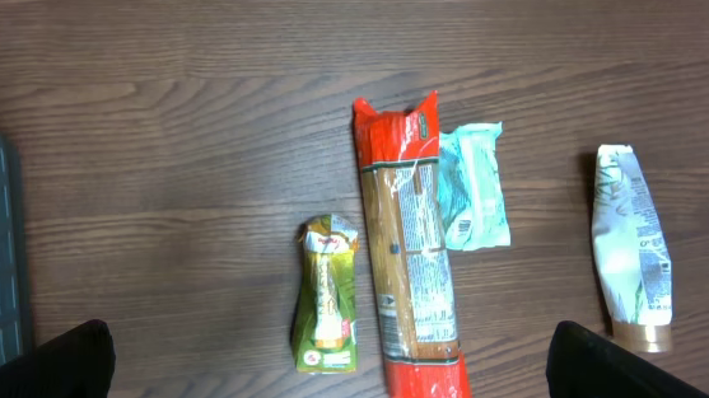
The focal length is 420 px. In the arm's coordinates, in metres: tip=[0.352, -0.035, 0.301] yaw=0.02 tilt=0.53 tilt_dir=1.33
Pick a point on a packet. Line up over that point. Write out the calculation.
Packet: at (396, 135)
Going straight down, the gripper lands at: (274, 251)
Gap right in the image ≈ 0.105 m
Gap up in the image ≈ 0.107 m
Image right, in the arm's axes = (cos(yaw), sin(yaw)) = (cos(0.02), sin(0.02)) = (1.000, 0.020)
Image up, in the arm's axes = (-sin(yaw), cos(yaw)) = (-0.020, 1.000)
Move = gap right · image right + gap up · image up = 0.105 · (1.000, 0.020) + 0.107 · (-0.020, 1.000) = (0.103, 0.109) m
New position = tip + move = (0.352, -0.035) + (0.103, 0.109) = (0.455, 0.074) m
Distance to move = √(0.103² + 0.109²) = 0.150 m
Lined up to begin with (within 0.02 m)? 0.150 ≥ 0.02, so no
